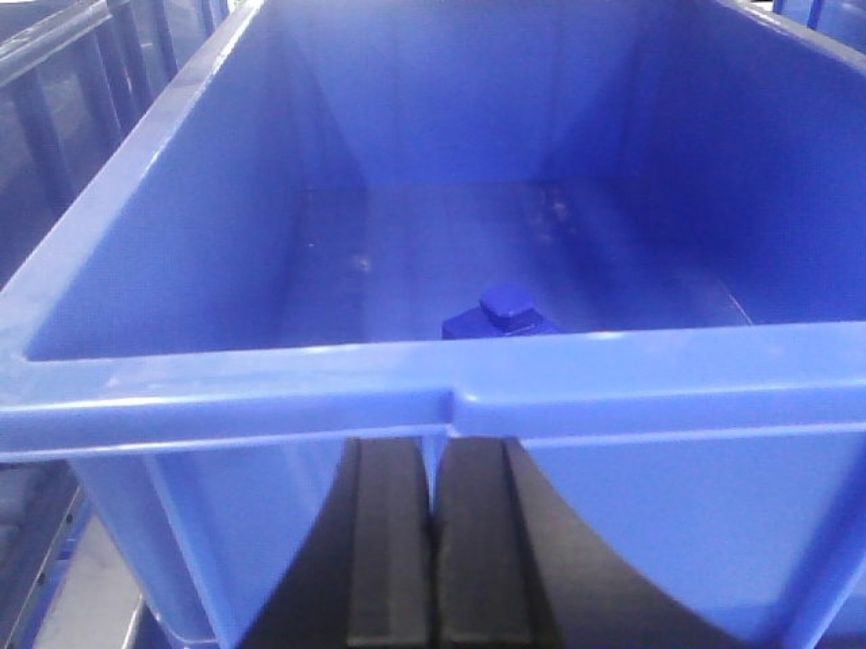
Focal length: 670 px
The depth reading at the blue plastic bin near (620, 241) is 52.6 centimeters.
